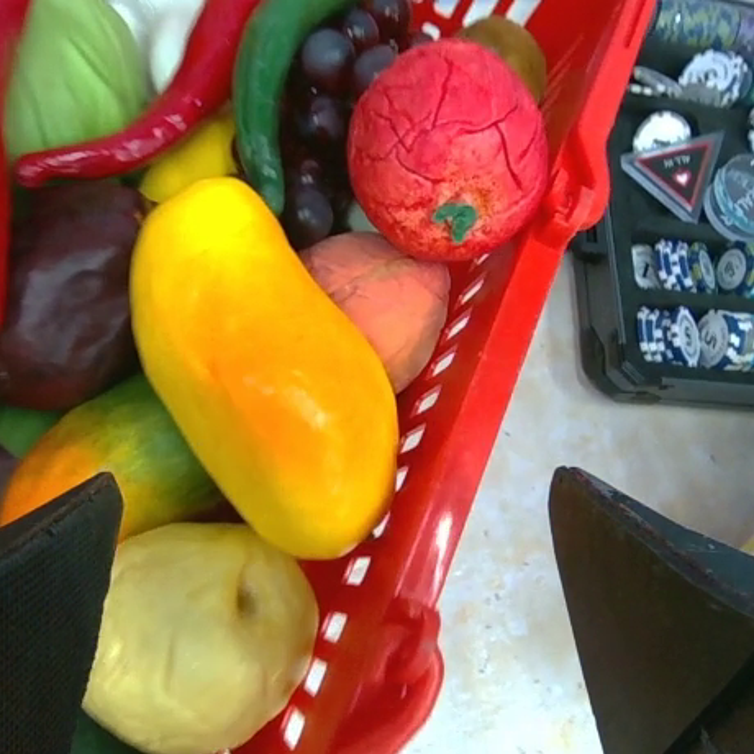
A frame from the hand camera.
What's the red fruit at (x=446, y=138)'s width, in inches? roughly 2.6 in
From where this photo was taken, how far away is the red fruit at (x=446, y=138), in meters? roughly 0.200 m
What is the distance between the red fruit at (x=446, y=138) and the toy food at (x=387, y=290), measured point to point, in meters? roughly 0.057 m
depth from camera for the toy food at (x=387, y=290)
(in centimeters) roughly 24.0 cm
